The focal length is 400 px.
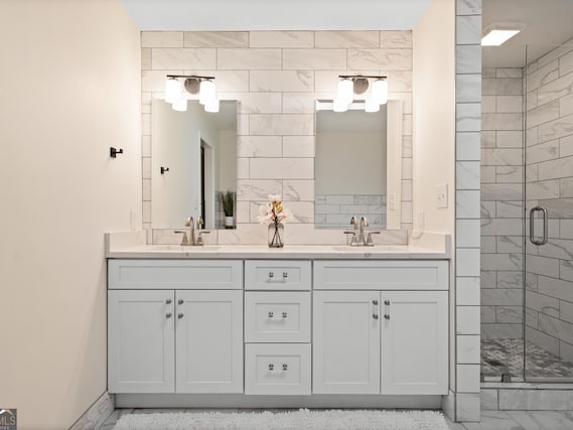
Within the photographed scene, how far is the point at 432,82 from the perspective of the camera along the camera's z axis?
2.47 m

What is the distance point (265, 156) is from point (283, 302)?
1.09 meters

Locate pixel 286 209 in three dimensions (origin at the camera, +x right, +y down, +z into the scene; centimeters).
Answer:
(0, -3, 275)

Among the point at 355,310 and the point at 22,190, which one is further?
the point at 355,310

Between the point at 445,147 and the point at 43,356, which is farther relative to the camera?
the point at 445,147

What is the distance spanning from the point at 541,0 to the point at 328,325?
2250 millimetres

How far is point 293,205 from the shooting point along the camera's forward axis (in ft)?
9.29

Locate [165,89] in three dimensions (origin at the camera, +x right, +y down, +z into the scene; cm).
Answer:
(-85, -88, 279)

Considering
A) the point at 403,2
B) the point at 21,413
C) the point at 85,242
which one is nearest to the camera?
the point at 21,413

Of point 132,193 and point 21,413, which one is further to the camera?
point 132,193

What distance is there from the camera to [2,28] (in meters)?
1.36

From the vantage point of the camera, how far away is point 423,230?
2.64 metres

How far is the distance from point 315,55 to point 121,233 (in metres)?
1.76

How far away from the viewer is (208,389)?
2182mm

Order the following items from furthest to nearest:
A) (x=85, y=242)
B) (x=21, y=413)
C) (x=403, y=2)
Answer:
(x=403, y=2) → (x=85, y=242) → (x=21, y=413)

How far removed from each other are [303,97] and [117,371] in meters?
2.07

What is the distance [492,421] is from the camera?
7.01ft

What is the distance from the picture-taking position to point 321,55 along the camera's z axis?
2823 mm

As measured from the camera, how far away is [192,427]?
2.04 metres

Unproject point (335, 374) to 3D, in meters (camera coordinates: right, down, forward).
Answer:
(0.27, 0.87, 2.21)

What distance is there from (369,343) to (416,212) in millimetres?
1010

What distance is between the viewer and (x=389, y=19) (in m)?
2.68

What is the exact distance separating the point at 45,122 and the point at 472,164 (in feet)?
6.67
